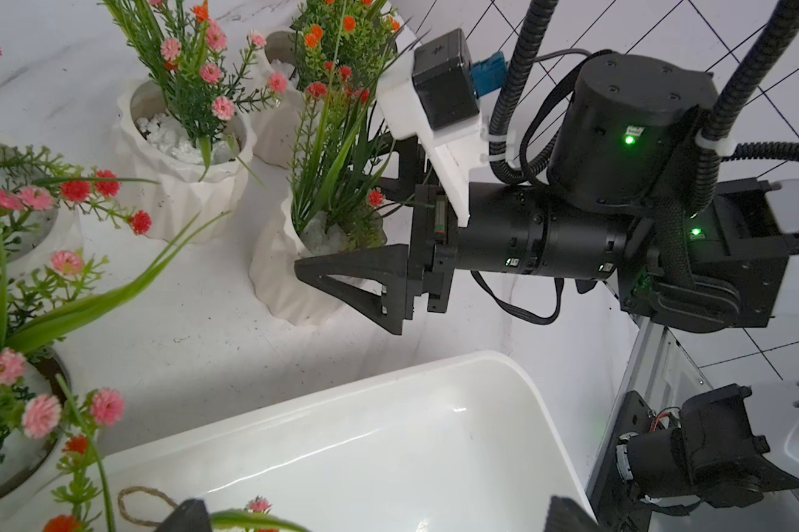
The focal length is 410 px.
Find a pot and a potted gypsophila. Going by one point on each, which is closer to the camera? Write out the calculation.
Pot: pixel (186, 196), depth ~ 26.8 cm
Potted gypsophila: pixel (327, 219), depth ~ 30.2 cm
Comparison: 26.8 < 30.2
Closer: pot
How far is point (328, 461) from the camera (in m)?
0.30
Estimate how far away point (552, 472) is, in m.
0.33
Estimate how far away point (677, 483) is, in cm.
40.3
